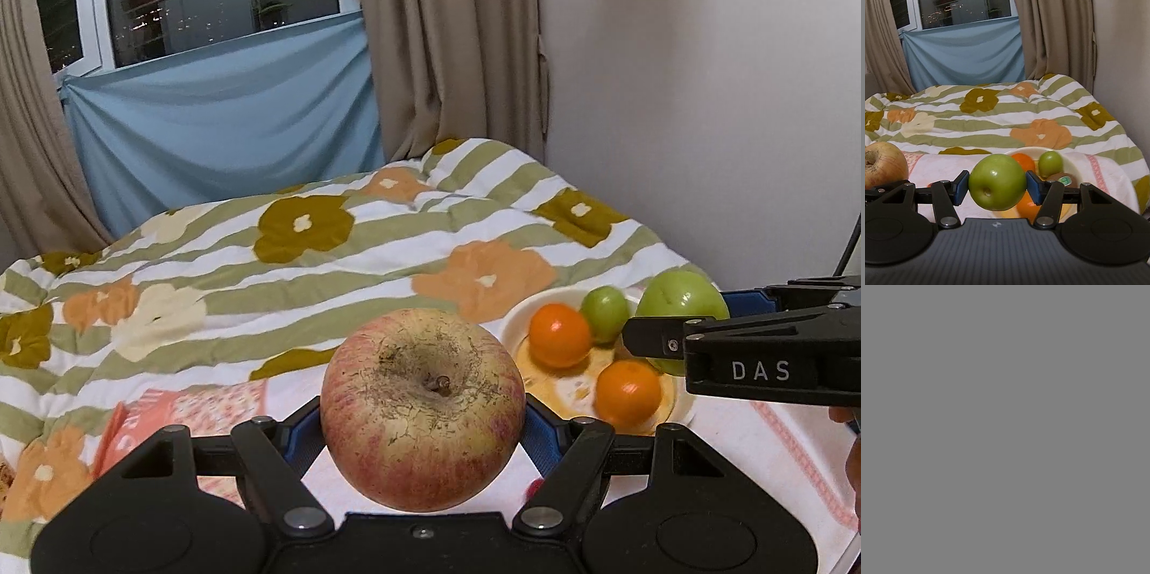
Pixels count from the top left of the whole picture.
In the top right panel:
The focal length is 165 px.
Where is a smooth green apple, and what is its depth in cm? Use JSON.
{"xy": [997, 182], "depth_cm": 11.5}
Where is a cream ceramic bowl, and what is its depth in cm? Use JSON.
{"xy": [1073, 168], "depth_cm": 30.4}
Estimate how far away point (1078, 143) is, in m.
0.646
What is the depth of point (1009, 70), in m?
1.448
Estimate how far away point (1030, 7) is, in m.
0.904
